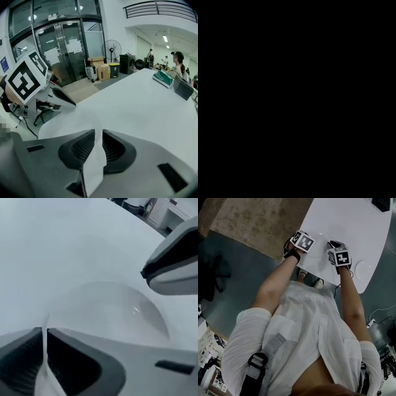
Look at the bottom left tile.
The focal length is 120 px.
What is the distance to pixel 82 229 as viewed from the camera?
27.7 cm

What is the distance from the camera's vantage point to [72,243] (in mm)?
230

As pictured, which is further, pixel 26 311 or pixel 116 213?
pixel 116 213

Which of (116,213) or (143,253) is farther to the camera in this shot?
(116,213)

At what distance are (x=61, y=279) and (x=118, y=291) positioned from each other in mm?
89

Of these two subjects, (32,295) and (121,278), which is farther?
(121,278)

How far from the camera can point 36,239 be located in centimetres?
19.5

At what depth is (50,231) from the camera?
0.740 feet

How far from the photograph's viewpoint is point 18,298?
0.423 ft

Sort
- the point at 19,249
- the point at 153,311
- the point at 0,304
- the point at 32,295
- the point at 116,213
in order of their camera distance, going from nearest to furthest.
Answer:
the point at 0,304 → the point at 32,295 → the point at 19,249 → the point at 153,311 → the point at 116,213

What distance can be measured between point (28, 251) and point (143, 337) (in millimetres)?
226

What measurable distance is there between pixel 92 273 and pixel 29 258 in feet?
0.353

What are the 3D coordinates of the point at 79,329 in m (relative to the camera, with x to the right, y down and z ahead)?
(-0.022, 0.039, 0.151)

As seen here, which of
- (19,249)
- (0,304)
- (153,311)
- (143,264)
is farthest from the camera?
(143,264)

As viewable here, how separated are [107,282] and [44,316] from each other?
0.112 meters

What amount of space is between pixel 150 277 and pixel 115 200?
10.890ft

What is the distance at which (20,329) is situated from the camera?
0.377 feet

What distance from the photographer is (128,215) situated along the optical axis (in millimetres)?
489

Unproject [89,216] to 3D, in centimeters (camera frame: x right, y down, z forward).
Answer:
(-1.1, -24.9, 34.2)

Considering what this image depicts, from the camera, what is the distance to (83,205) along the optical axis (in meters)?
0.385

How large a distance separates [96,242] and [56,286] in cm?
15.9

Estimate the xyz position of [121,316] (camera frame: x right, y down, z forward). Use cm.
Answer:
(3.1, 2.7, 18.5)

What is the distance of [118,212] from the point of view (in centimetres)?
46.5
